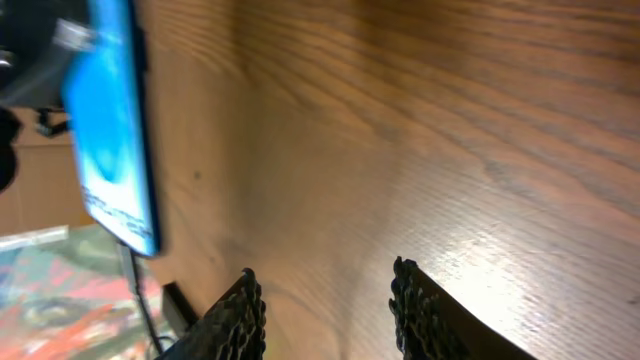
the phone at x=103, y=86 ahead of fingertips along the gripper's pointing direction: 5 cm
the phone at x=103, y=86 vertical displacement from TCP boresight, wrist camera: Up: 5 cm
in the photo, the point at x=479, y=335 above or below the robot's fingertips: Below
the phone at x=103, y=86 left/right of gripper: Left
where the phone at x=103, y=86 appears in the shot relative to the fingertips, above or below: Above
